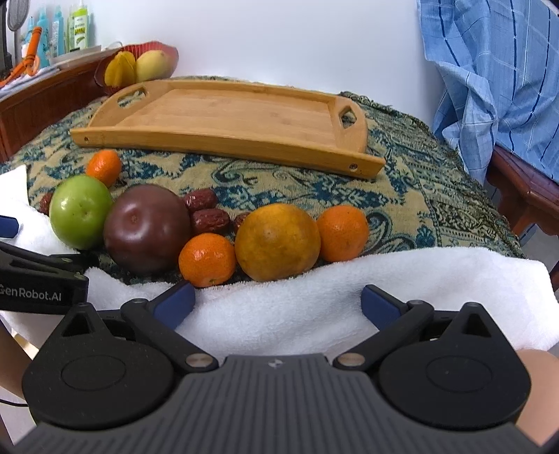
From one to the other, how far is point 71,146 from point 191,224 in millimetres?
264

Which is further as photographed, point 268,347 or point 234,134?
point 234,134

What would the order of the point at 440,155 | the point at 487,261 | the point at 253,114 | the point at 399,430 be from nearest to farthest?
the point at 399,430 < the point at 487,261 < the point at 253,114 < the point at 440,155

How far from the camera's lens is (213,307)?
13.6 centimetres

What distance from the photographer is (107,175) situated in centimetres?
20.3

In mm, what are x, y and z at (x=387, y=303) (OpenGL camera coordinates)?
(48, -35, -101)

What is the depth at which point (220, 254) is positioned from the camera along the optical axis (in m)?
0.155

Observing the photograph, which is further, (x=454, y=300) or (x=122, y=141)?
(x=122, y=141)

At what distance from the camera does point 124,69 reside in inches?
16.61

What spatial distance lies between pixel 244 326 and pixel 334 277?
61 mm

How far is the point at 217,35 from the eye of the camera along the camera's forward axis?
2.005 ft

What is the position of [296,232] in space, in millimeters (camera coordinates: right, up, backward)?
(11, -5, -146)

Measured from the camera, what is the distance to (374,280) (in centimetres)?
15.6

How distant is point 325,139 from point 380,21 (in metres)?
0.568

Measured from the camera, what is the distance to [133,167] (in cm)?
24.4

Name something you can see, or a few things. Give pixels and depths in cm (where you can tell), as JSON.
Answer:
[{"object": "large yellow-orange fruit", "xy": [278, 242], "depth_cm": 14.3}, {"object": "wooden stool", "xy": [524, 189]}]

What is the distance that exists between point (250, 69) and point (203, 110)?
44.3 cm

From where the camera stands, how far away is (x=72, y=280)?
0.090m
